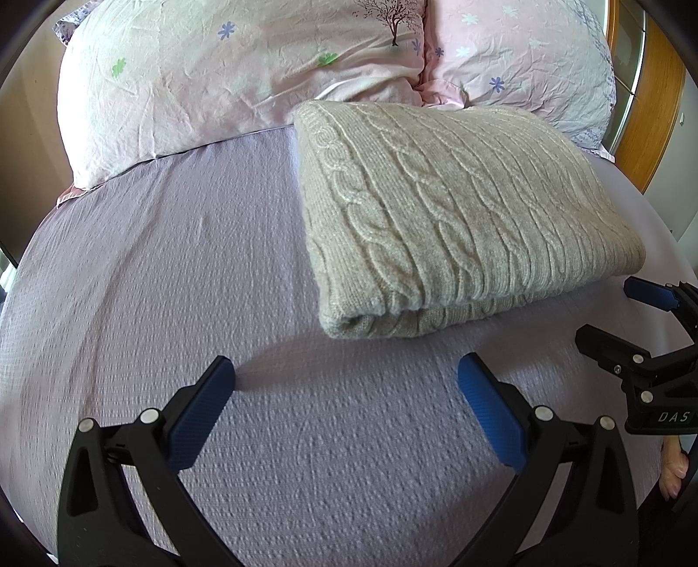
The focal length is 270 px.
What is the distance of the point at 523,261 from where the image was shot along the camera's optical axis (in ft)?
0.300

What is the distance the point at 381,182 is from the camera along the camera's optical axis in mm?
96

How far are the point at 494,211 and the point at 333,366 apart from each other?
0.094 m

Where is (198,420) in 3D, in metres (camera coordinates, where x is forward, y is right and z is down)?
(0.073, -0.050, 0.045)

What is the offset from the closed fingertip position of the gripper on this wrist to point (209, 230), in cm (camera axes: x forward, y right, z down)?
(3.1, -9.2, -7.4)

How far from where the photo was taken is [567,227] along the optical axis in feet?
0.319

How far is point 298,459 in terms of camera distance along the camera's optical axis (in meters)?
0.089

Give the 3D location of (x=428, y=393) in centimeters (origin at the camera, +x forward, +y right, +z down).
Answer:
(10.5, 3.5, 4.5)

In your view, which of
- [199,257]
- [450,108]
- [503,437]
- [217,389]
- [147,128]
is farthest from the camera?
[450,108]

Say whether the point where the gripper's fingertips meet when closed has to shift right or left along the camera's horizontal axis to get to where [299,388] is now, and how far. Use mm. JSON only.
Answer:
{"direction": "left", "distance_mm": 19}

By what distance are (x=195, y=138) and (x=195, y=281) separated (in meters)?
0.198

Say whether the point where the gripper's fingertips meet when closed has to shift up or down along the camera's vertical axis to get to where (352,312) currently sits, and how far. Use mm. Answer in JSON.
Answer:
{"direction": "up", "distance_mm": 27}

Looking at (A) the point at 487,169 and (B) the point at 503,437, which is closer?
(B) the point at 503,437

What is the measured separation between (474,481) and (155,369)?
6.21 inches

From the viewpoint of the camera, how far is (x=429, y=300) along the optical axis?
3.46 inches

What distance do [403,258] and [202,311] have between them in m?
0.105

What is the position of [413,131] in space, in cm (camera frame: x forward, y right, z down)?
(11.1, 3.2, -7.5)

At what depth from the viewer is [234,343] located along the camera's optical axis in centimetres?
11.7

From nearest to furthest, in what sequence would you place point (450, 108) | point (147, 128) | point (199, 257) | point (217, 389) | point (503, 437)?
point (503, 437)
point (217, 389)
point (199, 257)
point (147, 128)
point (450, 108)

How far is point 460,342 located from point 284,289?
90 millimetres

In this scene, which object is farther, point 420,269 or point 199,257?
point 199,257

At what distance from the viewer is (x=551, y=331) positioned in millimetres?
118

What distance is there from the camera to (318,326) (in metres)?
0.123

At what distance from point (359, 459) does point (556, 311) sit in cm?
13.6

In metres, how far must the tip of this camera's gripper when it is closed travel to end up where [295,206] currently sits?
0.102

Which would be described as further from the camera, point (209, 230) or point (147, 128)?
point (147, 128)

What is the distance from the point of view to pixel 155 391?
0.330ft
